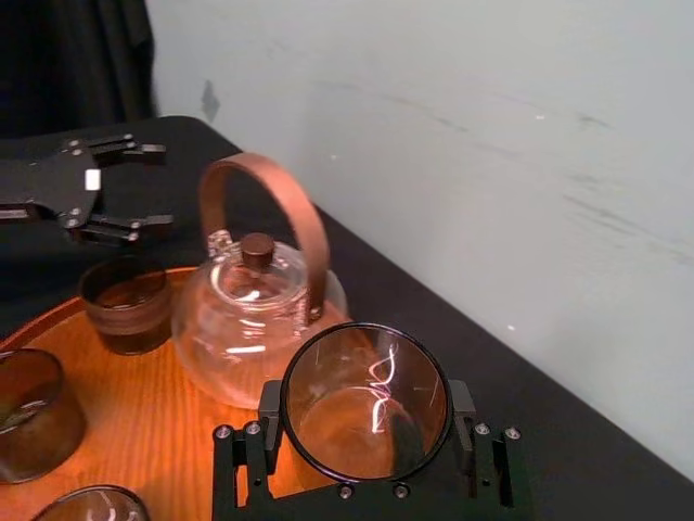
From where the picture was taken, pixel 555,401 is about 37.8 cm away.
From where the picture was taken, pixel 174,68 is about 85.2 cm away.
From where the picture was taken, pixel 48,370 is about 30.5 cm away.
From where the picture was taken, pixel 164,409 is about 33.4 cm away.
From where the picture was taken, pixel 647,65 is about 26.9 cm away.
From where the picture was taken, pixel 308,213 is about 26.3 cm away.
